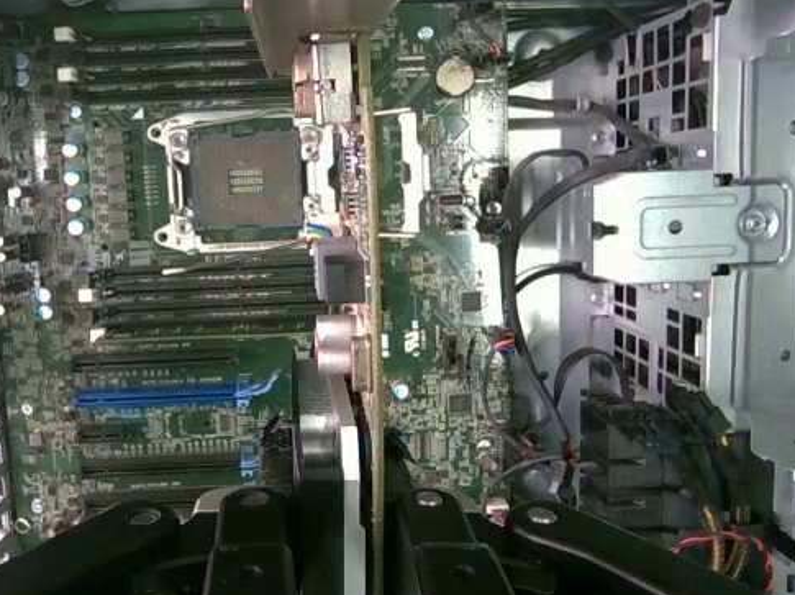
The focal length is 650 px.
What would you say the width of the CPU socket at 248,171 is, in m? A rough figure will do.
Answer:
I'd put it at 0.08 m.
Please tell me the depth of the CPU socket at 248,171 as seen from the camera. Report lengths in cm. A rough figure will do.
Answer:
Roughly 34 cm from the viewpoint.
